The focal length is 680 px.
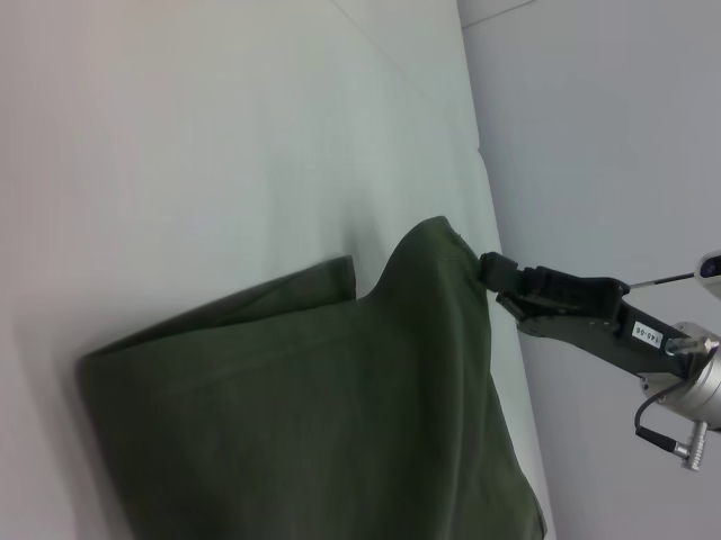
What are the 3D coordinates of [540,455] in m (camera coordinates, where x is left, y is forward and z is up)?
(-0.218, 0.807, -0.212)

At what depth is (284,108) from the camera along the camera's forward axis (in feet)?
1.28

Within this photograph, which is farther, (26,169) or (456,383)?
(456,383)

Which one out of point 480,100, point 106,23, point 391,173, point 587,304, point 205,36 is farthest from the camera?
point 480,100

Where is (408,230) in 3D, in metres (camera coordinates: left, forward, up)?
(-0.044, 0.539, 0.035)

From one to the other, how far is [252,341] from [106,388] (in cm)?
6.5

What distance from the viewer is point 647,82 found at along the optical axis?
30.78 inches

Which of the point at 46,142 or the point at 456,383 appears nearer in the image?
the point at 46,142

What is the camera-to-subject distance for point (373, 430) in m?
0.34

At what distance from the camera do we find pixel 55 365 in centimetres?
21.5

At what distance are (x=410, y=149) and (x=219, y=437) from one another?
402 mm

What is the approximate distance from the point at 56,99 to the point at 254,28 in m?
0.17

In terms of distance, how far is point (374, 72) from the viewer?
1.788 ft

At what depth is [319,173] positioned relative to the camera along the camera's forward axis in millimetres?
415

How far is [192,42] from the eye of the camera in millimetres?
321

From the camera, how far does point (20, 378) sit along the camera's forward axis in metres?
0.20

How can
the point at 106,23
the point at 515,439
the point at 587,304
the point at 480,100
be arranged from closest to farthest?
the point at 106,23
the point at 587,304
the point at 515,439
the point at 480,100

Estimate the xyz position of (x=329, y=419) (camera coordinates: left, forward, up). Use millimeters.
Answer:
(10, 305, -65)

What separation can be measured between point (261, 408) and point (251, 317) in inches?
2.42

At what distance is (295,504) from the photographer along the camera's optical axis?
26.0 centimetres

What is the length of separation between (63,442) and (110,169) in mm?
100

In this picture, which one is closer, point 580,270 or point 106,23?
point 106,23

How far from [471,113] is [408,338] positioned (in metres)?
0.53
